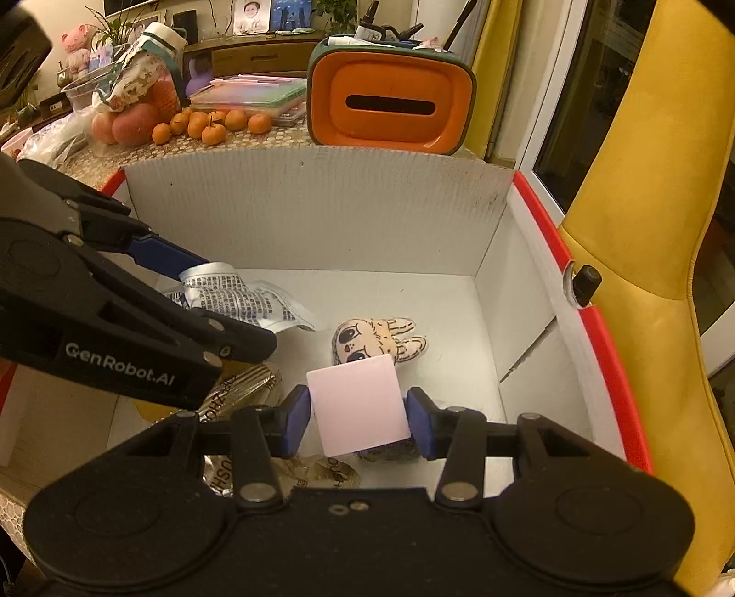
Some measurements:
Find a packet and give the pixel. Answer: (239, 299)
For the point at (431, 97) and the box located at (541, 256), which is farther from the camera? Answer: the point at (431, 97)
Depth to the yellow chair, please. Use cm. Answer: 25.6 cm
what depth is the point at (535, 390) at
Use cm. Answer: 17.5 cm
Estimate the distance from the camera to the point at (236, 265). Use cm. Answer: 26.4 cm
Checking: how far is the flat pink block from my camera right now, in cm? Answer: 13.3 cm
